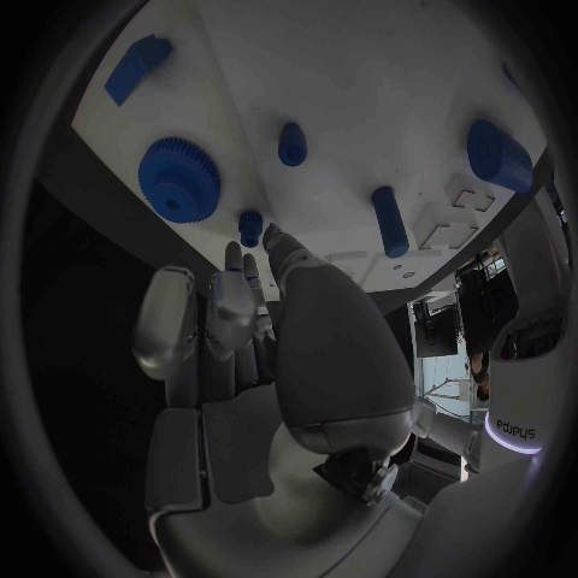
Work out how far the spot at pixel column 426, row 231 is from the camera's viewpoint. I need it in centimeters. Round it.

About 12 cm

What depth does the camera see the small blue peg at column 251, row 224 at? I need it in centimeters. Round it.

About 13 cm

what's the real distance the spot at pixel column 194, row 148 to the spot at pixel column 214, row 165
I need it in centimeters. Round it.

About 2 cm

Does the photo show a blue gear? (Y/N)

Y

